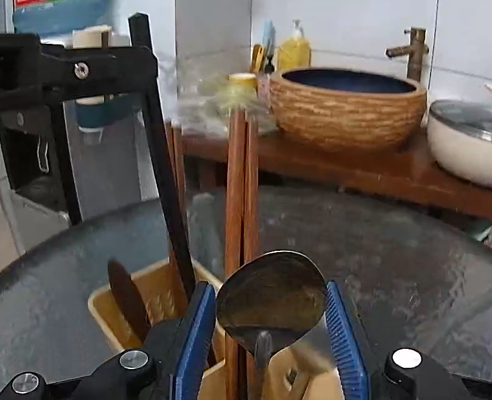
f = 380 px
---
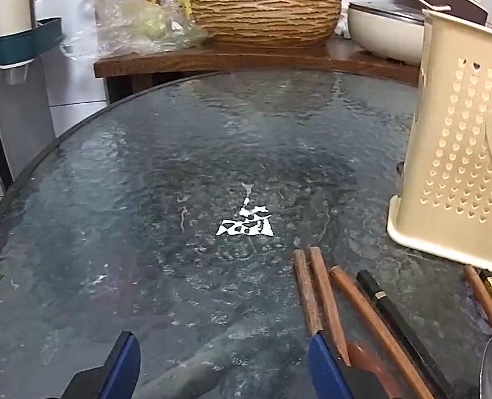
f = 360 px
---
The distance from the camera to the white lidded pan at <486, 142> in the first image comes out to five hundred eighty-two millimetres.
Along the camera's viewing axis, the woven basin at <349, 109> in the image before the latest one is seven hundred seven millimetres out.
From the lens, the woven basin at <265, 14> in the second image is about seven hundred sixteen millimetres away.
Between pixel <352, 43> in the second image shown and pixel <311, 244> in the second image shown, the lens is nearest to pixel <311, 244> in the second image shown.
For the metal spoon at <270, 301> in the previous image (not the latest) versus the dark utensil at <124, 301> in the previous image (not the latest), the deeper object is the dark utensil.
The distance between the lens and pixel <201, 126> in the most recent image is four hundred millimetres.
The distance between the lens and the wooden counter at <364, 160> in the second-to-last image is seven hundred sixty-one millimetres.
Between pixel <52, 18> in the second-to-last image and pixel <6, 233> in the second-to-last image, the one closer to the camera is pixel <52, 18> in the second-to-last image.
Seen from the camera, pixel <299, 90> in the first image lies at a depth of seven hundred forty-four millimetres.
